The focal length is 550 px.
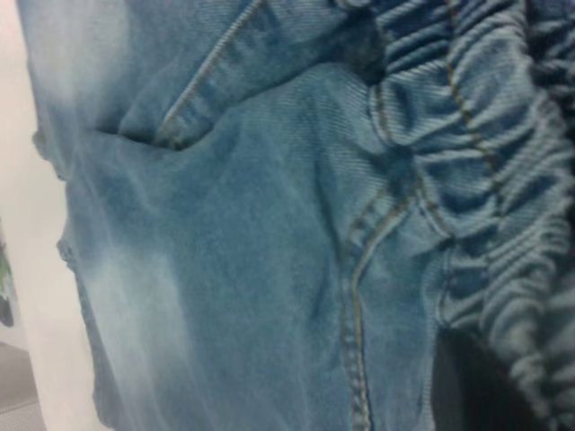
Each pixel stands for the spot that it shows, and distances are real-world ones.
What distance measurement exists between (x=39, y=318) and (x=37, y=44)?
1.272 ft

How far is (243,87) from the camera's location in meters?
0.237

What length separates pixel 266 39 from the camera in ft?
0.703

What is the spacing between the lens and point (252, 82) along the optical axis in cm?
23.2

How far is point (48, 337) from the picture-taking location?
2.257 ft

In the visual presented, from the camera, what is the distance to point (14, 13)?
528mm

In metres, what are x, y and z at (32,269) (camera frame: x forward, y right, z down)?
(0.684, -0.310, 0.061)

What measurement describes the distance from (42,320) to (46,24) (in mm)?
406

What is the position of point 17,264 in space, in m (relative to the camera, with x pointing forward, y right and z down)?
(0.751, -0.361, 0.059)

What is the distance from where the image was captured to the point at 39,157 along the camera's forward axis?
1.830 ft

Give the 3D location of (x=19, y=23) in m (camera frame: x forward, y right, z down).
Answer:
(0.506, -0.242, -0.182)

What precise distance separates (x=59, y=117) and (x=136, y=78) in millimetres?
154

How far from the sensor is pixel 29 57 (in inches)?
19.65

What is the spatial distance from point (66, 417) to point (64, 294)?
198 millimetres

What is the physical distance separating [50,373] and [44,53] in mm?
446

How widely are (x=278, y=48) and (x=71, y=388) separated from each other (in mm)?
565

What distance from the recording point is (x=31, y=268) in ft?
2.258

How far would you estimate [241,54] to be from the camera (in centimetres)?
22.7
